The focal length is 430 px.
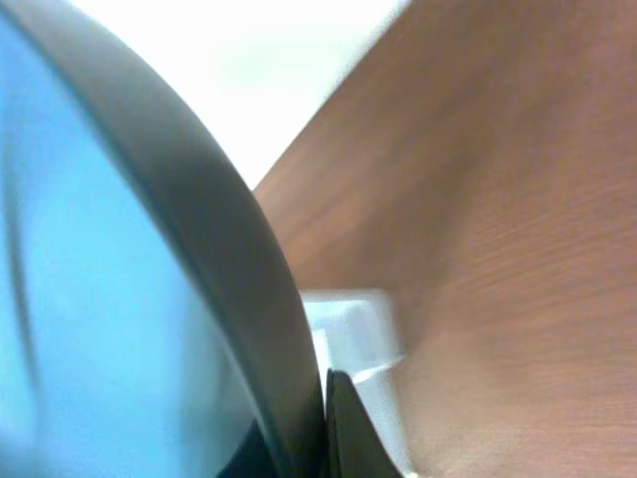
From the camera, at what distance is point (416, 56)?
364mm

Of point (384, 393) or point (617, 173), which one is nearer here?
point (617, 173)

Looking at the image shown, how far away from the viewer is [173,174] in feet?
0.214

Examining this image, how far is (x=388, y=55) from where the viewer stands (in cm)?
39.1

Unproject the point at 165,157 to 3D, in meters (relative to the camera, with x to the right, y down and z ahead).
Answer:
(-0.024, -0.013, 0.066)

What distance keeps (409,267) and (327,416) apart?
316 millimetres

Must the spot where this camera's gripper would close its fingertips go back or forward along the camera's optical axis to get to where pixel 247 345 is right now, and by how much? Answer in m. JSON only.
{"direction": "back", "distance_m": 0.031}

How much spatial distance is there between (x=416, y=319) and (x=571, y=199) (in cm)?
16.3

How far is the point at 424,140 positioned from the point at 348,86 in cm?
12.4

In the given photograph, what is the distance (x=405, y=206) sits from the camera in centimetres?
38.3

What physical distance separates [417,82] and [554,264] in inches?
7.24

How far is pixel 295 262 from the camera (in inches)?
21.63

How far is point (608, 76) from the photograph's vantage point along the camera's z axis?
246mm

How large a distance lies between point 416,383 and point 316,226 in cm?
20.7

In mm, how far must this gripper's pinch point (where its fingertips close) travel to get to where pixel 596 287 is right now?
231

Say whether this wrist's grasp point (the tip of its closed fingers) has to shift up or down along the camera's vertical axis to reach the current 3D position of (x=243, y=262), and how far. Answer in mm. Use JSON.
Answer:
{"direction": "up", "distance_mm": 31}

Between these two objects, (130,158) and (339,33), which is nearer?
(130,158)

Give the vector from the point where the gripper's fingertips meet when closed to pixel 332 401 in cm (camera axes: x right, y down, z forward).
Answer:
(0.6, -0.6, -1.8)

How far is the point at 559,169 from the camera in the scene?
10.66 inches

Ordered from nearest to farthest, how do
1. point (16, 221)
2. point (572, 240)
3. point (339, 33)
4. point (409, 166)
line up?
point (16, 221), point (572, 240), point (409, 166), point (339, 33)

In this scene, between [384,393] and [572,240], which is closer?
[572,240]

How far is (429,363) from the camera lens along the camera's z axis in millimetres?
369

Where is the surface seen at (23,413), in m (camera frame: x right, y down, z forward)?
(-0.110, 0.065, 0.155)

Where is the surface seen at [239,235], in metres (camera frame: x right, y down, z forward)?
(-0.014, -0.001, 0.074)

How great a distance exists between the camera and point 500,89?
300mm

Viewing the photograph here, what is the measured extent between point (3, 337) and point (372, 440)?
14.4 centimetres

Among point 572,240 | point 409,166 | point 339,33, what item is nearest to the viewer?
point 572,240
